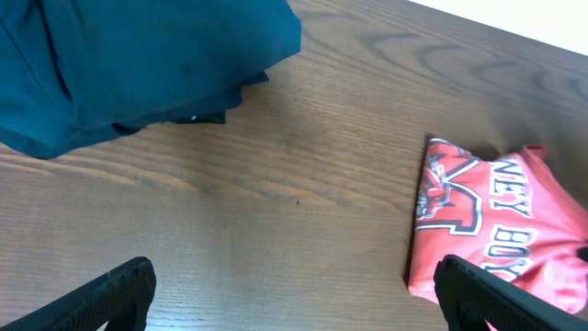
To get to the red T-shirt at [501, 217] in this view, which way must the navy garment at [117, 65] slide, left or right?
Right.

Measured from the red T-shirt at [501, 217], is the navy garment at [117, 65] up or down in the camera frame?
Up.

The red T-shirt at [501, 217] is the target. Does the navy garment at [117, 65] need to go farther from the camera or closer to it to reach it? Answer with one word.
Farther.

